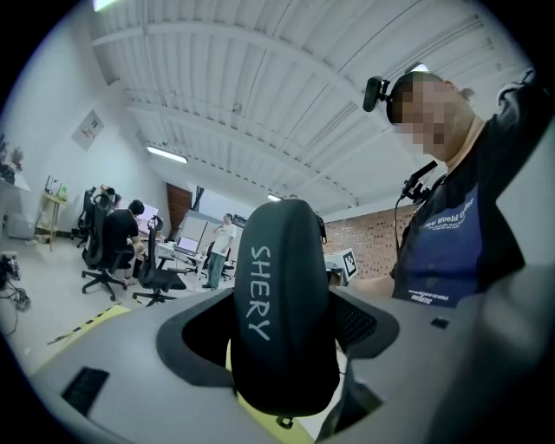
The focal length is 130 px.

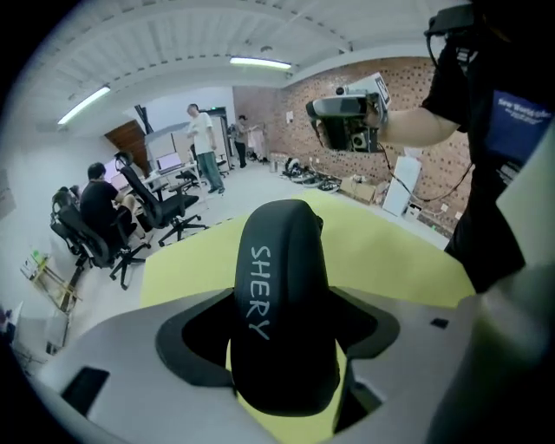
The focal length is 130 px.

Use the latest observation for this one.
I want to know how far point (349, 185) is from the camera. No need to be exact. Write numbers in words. Seven feet
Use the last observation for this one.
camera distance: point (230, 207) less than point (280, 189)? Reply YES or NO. YES
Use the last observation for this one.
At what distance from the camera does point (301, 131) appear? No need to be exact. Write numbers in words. Ten feet
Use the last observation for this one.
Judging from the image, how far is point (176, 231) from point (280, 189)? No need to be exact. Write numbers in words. Six feet
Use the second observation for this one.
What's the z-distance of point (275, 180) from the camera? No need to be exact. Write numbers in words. Ten feet
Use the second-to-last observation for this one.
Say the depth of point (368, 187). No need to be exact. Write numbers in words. Eight feet
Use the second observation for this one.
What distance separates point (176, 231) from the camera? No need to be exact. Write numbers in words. Four feet
